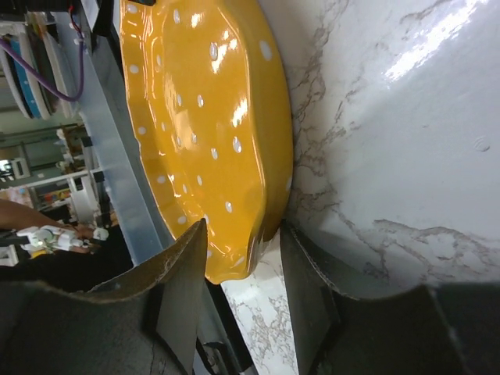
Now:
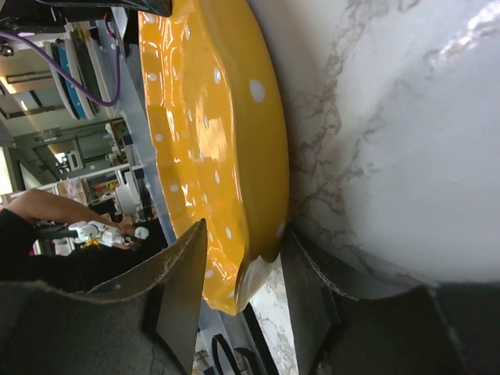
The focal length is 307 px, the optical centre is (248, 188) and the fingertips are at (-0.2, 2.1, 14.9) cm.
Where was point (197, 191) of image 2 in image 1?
[185, 180]
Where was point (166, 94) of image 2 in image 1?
[147, 87]
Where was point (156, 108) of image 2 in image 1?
[137, 101]
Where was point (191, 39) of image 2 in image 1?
[178, 25]
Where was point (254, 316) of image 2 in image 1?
[227, 304]
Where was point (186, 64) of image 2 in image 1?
[168, 55]
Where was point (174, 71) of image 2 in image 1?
[158, 61]
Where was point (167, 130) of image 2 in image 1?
[150, 122]
